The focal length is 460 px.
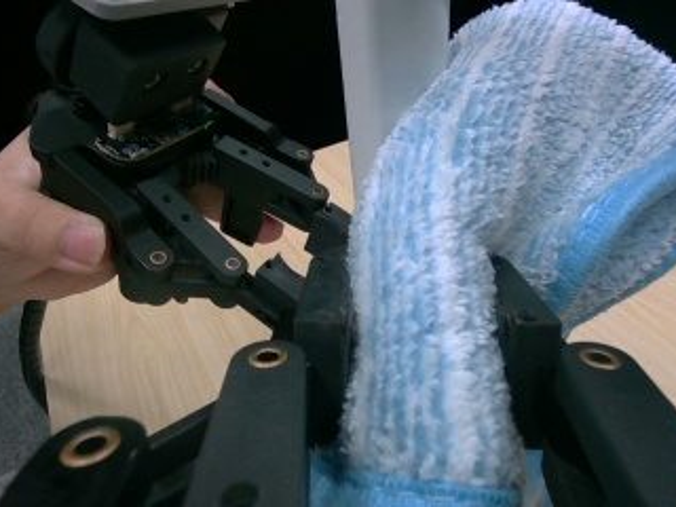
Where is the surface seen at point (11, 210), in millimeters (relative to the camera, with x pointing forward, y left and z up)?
(159, 109, 14)

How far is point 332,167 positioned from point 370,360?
49.8 centimetres

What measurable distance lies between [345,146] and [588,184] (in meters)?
0.521

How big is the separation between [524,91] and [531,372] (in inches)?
2.07

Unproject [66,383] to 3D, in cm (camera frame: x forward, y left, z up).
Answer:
(35.3, 20.2, -9.7)

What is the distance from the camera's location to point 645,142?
8.9 cm

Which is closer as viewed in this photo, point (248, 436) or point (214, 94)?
point (248, 436)

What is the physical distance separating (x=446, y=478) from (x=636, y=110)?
8.1 cm

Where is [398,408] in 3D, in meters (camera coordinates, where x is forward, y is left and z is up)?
(0.071, -0.009, -0.024)

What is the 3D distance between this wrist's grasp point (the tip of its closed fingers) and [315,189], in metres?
0.088

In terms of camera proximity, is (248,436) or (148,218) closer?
(248,436)

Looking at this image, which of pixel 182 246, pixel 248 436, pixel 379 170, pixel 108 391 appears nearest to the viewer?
pixel 248 436

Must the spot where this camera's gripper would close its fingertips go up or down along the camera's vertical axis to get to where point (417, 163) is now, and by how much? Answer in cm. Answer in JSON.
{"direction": "up", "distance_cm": 2.3}

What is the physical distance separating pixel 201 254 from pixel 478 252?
9.8 centimetres

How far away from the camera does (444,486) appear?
65 mm

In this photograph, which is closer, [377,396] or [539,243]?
[377,396]

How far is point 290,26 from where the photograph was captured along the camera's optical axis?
3.775ft

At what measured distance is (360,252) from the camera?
0.084 metres

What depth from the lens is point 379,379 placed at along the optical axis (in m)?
0.074

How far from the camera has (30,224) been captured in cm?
15.7

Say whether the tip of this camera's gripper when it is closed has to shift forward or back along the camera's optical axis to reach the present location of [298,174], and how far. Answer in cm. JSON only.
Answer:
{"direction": "forward", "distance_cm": 8.0}

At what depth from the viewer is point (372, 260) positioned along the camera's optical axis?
82 mm

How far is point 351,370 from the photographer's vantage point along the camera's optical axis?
0.077 meters

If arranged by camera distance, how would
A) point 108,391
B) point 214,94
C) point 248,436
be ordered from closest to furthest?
point 248,436 → point 214,94 → point 108,391

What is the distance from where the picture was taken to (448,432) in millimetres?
67

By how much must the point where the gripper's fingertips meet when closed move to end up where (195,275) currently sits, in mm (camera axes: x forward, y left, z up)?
(40, 61, -1)

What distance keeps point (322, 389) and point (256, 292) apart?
8.6 centimetres
